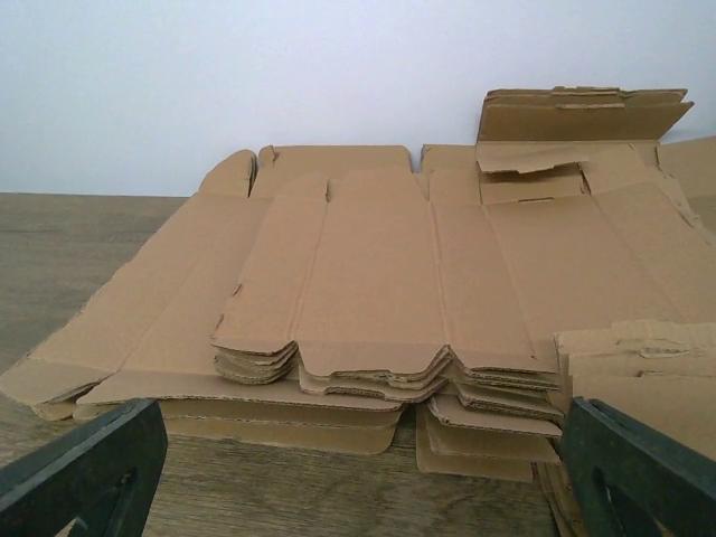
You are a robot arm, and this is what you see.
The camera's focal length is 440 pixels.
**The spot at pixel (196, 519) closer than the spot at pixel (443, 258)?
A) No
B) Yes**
B

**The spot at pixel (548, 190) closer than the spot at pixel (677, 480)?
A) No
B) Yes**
A

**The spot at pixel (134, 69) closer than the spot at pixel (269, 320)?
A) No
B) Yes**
A

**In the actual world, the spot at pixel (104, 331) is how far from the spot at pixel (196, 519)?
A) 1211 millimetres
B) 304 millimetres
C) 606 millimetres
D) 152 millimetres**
D

